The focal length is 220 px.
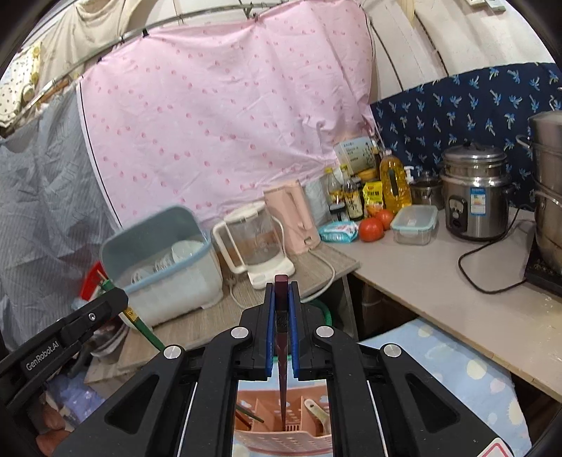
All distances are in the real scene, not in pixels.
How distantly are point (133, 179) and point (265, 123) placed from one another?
56.8 centimetres

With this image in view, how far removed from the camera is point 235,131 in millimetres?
759

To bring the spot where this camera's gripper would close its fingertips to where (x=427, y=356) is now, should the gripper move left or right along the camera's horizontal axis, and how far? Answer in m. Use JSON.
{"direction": "right", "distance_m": 0.277}

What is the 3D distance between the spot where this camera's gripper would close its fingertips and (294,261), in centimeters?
59.4

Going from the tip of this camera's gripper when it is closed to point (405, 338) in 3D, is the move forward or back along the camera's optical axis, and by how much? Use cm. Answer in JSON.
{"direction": "forward", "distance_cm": 24.0}

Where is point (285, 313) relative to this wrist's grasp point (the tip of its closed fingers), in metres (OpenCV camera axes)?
(0.000, 0.005, -0.016)

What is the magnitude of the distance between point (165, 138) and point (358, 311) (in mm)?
1027

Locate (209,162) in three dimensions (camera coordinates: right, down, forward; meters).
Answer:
(-0.276, -0.280, 0.756)

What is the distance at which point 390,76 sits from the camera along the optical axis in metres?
0.782

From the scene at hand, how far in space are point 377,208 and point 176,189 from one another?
784 millimetres

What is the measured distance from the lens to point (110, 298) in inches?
4.50

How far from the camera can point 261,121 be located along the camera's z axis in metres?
0.787

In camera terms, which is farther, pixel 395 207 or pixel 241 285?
pixel 395 207

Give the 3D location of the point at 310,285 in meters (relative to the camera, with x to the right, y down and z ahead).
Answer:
(0.074, 0.132, 0.571)

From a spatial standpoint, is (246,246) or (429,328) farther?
(246,246)

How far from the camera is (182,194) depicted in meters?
0.750

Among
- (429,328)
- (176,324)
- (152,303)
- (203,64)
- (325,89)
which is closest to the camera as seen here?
(429,328)

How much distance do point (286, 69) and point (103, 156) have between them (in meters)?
0.865

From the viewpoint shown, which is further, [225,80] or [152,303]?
[225,80]

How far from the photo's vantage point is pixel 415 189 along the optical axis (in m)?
0.755

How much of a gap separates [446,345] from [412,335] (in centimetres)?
8.6

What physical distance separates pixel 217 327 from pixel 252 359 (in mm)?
522

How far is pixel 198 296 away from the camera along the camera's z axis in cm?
59.1

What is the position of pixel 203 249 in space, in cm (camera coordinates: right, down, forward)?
(-21.9, 3.6, 57.3)

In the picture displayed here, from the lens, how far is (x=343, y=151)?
0.968 metres

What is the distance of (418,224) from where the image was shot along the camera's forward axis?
0.572 m

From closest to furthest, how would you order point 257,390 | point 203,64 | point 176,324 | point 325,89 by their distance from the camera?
point 257,390, point 176,324, point 203,64, point 325,89
